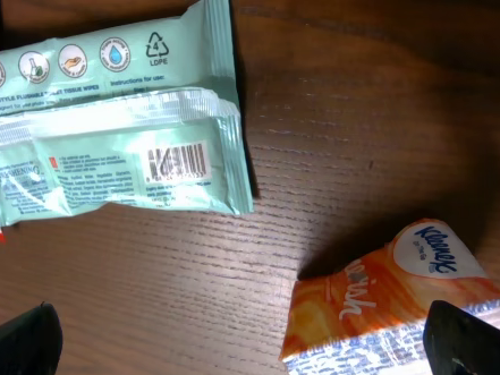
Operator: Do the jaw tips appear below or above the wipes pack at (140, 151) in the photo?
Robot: Below
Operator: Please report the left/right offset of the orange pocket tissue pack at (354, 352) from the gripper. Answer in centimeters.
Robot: Right 3.8 centimeters
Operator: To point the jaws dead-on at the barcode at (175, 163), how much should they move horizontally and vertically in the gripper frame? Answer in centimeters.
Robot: Left 2.6 centimeters, then up 2.2 centimeters
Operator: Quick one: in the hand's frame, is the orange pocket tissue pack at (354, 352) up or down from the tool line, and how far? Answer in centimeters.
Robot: Down 2.3 centimeters
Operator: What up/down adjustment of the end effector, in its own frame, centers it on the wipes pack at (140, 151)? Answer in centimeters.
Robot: Up 2.7 centimeters
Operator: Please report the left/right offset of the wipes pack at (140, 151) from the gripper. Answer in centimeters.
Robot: Left 4.0 centimeters
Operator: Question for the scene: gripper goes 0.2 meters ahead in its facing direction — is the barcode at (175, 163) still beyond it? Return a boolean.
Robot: False
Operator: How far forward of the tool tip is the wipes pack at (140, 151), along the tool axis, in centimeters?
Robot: About 7.6 centimeters
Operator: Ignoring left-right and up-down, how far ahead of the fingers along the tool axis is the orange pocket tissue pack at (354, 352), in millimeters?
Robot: About 16 millimeters
